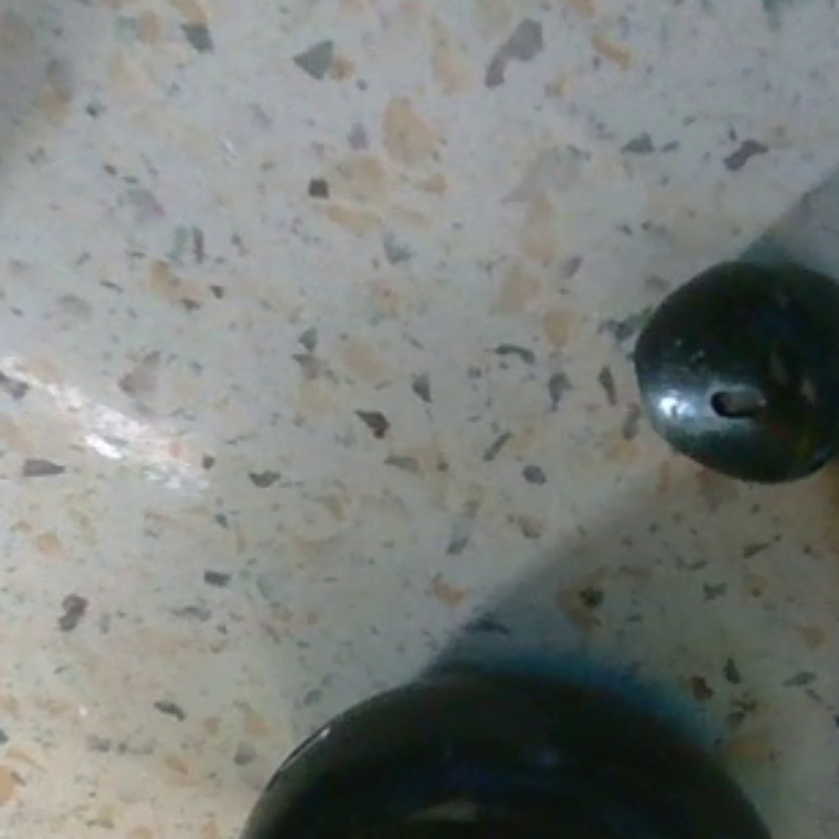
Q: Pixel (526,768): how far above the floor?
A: 0.015 m.
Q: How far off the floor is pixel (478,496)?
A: 0.000 m.
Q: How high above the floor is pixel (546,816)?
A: 0.018 m.
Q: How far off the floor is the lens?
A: 0.080 m.
